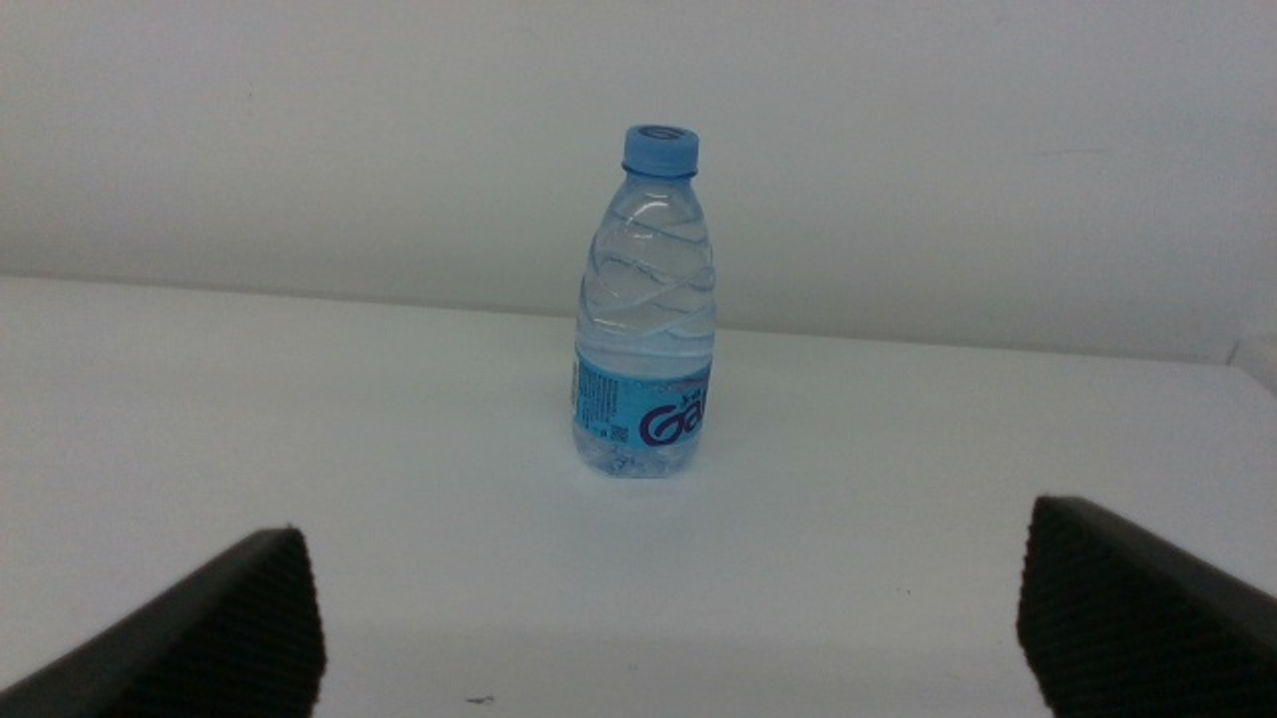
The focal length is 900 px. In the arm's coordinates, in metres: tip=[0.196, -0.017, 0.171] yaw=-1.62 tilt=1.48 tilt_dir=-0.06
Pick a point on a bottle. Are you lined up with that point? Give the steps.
Bottle: pixel (645, 312)
Going straight down, the gripper lands: below the image
Gap right in the image ≈ 0.003 m
Gap up in the image ≈ 0.265 m
Image right, in the arm's axes = (cos(yaw), sin(yaw)) = (cos(-1.62), sin(-1.62)) = (-0.049, -0.999)
Image up, in the arm's axes = (-sin(yaw), cos(yaw)) = (0.999, -0.049)
Move = gap right * image right + gap up * image up = 0.003 * (-0.049, -0.999) + 0.265 * (0.999, -0.049) = (0.265, -0.016) m
New position = tip + move = (0.196, -0.017) + (0.265, -0.016) = (0.461, -0.033) m
Distance to move = sqrt(0.265^2 + (-0.016)^2) = 0.265 m
Lined up (within 0.02 m)? 0.265 >= 0.02, so no
